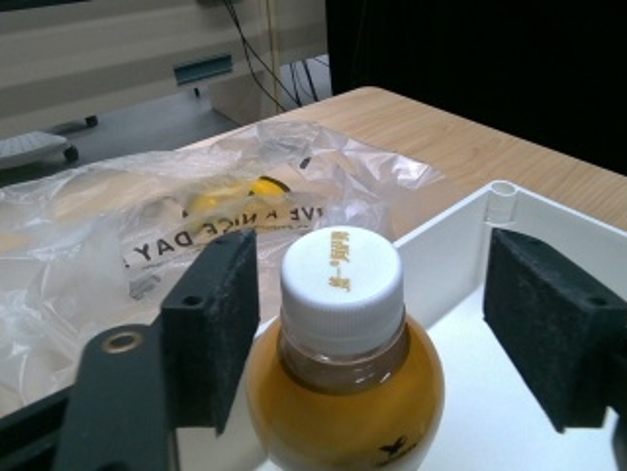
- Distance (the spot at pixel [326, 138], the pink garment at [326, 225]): not found
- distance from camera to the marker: not visible
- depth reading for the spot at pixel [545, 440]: 226 mm
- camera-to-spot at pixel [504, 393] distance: 249 mm
